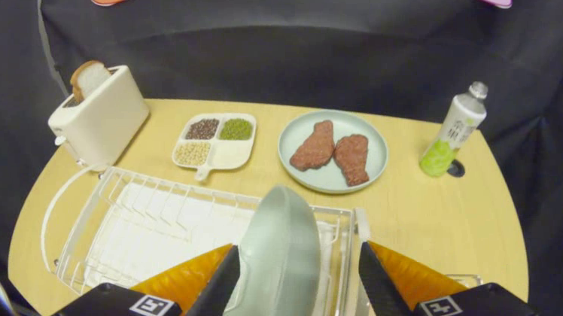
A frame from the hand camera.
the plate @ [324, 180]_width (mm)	208
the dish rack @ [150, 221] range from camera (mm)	331
